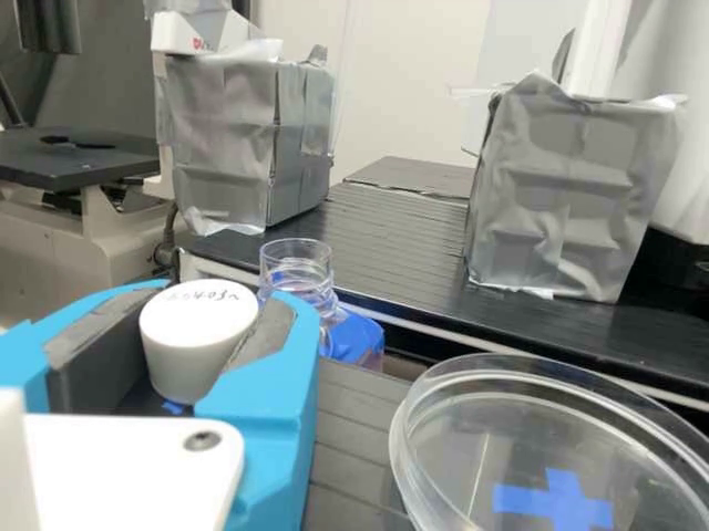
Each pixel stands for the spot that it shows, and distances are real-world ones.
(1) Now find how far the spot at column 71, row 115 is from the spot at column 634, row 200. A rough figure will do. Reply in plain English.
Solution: Approximately 1202 millimetres.
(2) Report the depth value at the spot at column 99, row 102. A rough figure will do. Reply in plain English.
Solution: The depth is 1118 millimetres.
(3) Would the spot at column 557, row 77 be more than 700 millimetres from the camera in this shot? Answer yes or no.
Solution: no
